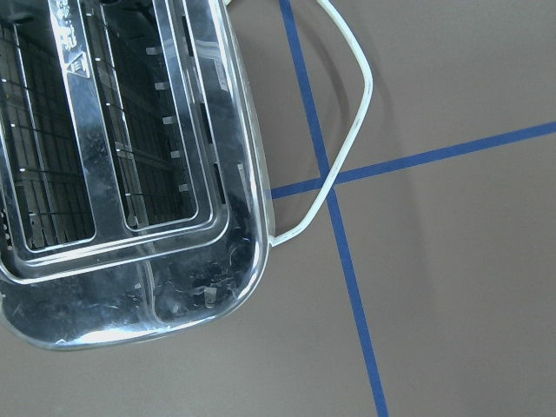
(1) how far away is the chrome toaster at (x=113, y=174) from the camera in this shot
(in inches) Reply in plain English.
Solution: The estimated depth of the chrome toaster at (x=113, y=174) from the camera is 8.2 in.
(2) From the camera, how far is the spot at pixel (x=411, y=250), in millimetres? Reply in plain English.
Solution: Seen from the camera, the spot at pixel (x=411, y=250) lies at a depth of 389 mm.
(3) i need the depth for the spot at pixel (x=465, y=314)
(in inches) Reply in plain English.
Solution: The z-distance from the camera to the spot at pixel (x=465, y=314) is 15.3 in.
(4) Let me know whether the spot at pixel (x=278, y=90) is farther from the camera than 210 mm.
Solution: Yep.
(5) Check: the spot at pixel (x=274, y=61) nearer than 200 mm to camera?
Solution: Nope.
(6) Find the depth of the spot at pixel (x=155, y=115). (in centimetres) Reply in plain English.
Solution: Measured from the camera, the spot at pixel (x=155, y=115) is 32.4 cm away.
